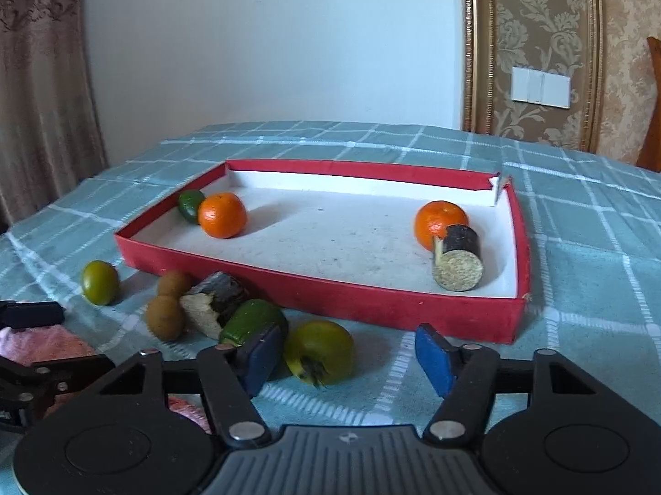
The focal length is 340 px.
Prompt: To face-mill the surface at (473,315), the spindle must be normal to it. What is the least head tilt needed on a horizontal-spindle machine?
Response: 4°

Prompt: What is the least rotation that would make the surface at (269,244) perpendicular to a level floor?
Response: 89°

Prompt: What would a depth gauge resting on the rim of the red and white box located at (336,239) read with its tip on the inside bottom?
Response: 0.032m

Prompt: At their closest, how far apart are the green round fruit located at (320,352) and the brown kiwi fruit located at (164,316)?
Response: 0.075m

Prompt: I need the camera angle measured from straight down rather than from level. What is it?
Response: 57°

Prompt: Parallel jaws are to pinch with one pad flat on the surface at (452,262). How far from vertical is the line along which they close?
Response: 85°

